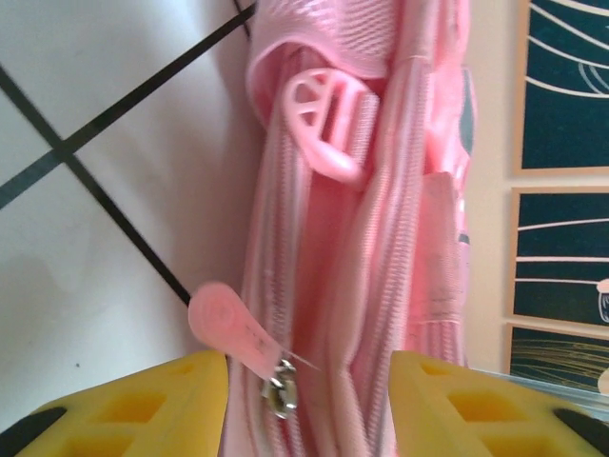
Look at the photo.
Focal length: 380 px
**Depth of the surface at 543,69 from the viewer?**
429 mm or so.

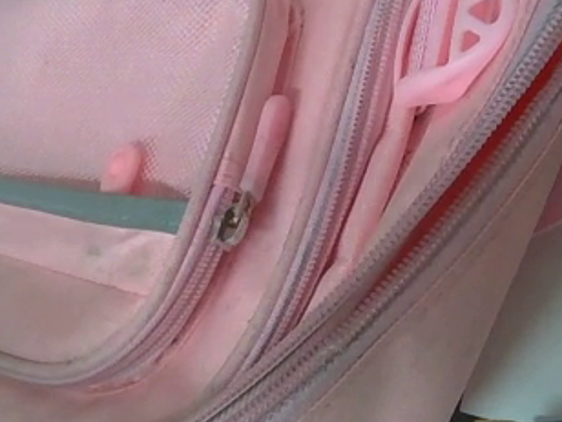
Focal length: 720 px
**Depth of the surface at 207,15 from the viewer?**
212 mm or so.

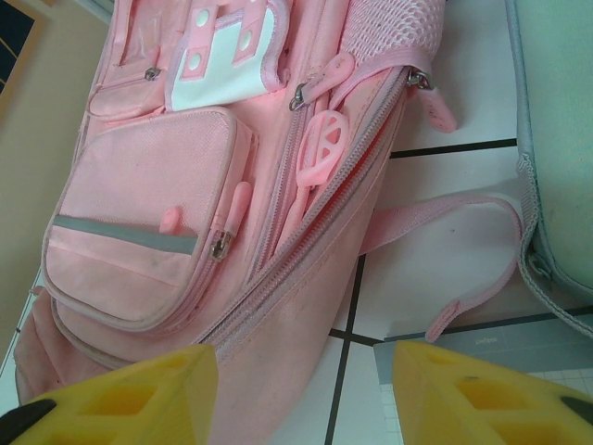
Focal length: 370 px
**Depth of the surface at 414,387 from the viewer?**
77 mm or so.

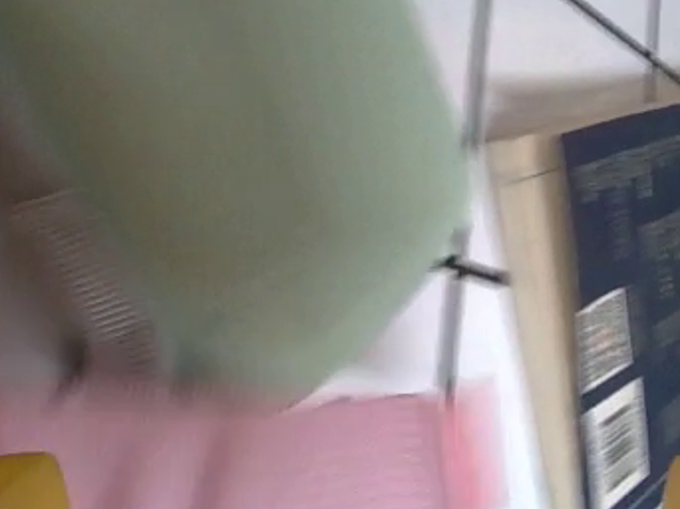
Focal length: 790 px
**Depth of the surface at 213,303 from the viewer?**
113 mm or so.

